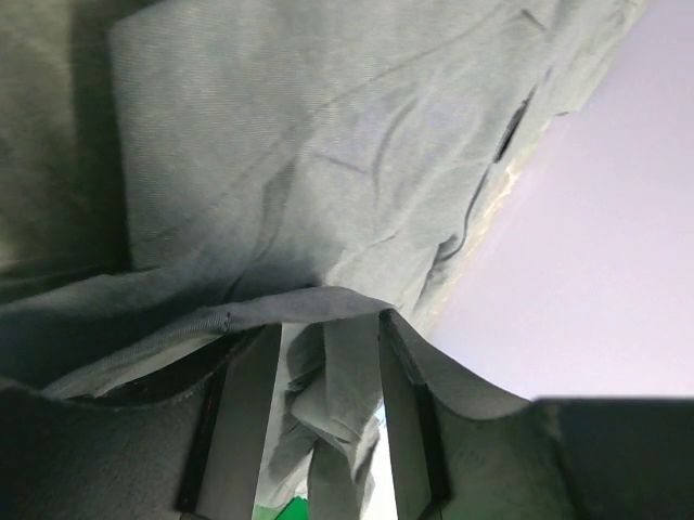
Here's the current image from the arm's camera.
The distance between the lens and the spot at (536, 35) is 171 mm.
The spot at (254, 367) sits 109 mm from the camera.
Measured from the camera, the spot at (51, 287) is 97 mm away.
Measured from the camera, the closer of the spot at (563, 105) and the spot at (363, 403) is the spot at (363, 403).
The z-distance from the camera to the spot at (53, 225) is 90 mm.
